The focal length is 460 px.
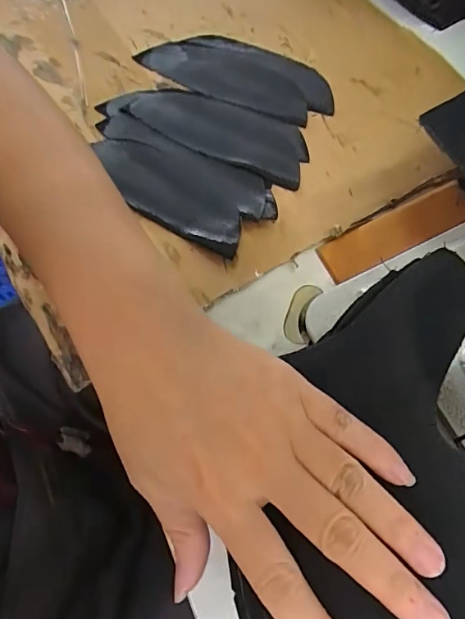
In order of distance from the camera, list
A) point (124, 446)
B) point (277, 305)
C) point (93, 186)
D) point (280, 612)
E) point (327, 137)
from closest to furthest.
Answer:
point (280, 612), point (124, 446), point (93, 186), point (277, 305), point (327, 137)

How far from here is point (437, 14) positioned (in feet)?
1.301

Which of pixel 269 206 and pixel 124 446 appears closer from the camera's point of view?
pixel 124 446

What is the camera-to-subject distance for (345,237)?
299mm

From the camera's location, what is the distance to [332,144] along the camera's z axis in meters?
0.329

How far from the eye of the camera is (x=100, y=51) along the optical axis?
381mm

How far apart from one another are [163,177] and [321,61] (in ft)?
0.524

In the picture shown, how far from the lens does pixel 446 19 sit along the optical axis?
400 mm

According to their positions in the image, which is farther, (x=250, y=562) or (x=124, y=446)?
(x=124, y=446)

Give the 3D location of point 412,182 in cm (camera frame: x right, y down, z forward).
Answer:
(12.4, -8.5, 31.6)

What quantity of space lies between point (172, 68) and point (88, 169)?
191 millimetres

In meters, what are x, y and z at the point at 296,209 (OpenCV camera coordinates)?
(0.043, -0.065, 0.309)

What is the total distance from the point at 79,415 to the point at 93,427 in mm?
17

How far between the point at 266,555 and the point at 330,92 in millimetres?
315

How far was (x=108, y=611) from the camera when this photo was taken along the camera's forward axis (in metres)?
0.340

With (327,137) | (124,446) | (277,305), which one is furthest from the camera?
(327,137)

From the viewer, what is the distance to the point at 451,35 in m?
0.397

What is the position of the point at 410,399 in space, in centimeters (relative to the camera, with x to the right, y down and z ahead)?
(7.5, 3.8, 18.5)

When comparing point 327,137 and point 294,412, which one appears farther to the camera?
point 327,137

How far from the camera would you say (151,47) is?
383 millimetres

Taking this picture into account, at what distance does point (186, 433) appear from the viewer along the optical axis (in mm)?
166

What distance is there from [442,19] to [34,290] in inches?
15.45

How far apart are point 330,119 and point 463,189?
0.114 metres
